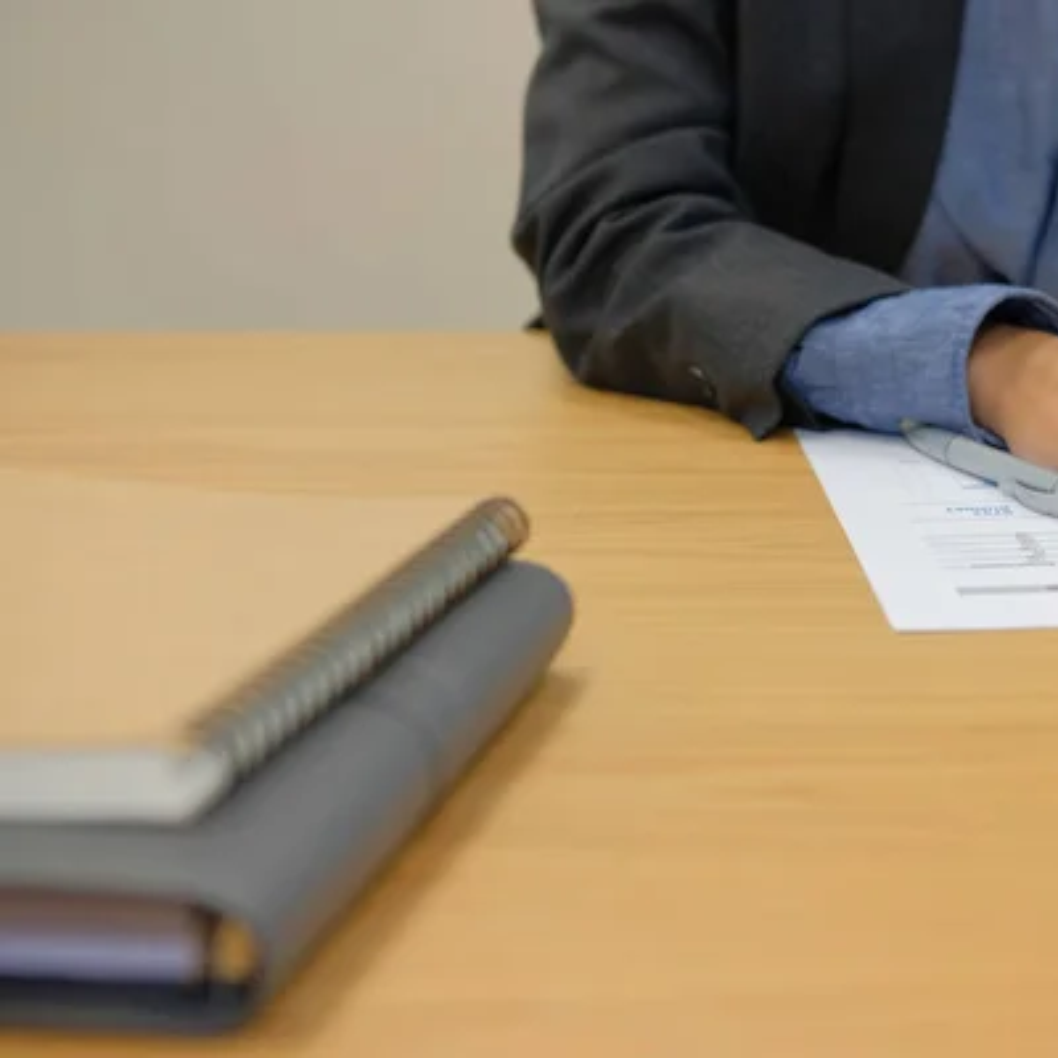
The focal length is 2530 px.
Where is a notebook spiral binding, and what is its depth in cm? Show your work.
Pixel: (358, 638)
Opposite edges: (210, 752), (522, 511)
Span in pixels = √((522 - 210)² + (752 - 511)²) = 394 px
True span ≈ 10.3 cm
Distance = focal length · true span / span in pixels = 2530 · 10.3 / 394 = 66.1 cm
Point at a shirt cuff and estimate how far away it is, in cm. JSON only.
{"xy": [913, 355], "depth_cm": 99.8}
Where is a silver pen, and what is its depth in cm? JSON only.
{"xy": [1009, 474], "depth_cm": 92.9}
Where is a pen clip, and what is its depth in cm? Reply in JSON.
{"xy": [1056, 498], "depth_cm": 90.0}
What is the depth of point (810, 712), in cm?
73.9
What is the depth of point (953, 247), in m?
1.26
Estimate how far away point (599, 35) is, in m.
1.16
